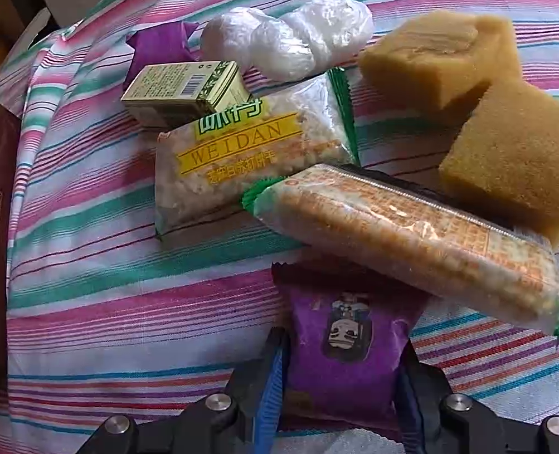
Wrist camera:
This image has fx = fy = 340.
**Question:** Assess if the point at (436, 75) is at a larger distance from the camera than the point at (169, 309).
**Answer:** no

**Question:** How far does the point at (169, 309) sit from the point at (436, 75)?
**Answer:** 15.3 centimetres

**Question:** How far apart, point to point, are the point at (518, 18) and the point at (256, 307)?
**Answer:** 25.7 centimetres

